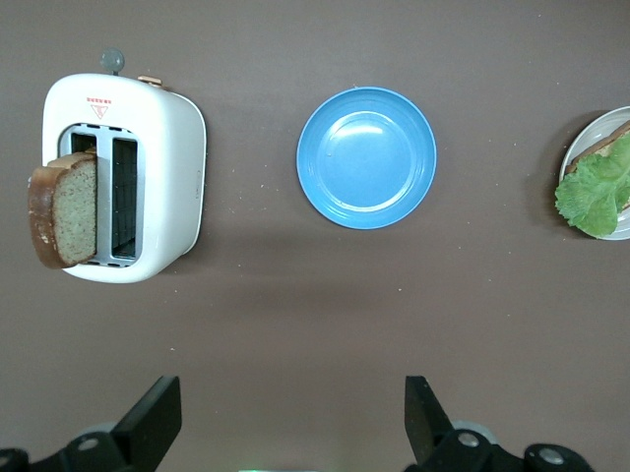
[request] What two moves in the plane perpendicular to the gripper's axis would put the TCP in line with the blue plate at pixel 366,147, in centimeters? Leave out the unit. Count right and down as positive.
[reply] +7.9, -16.1
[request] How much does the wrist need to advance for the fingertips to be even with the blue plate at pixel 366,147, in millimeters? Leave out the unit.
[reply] 403
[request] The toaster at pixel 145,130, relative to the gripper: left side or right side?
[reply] left
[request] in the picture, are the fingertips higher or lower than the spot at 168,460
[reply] higher
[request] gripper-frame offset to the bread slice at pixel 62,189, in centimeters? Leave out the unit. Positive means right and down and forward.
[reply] -22.2, -9.3, +18.7
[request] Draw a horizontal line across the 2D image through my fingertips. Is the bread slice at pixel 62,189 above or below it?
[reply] above
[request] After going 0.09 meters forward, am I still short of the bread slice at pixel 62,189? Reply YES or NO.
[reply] YES
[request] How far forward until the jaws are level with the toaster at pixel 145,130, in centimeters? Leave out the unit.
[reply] 23.8
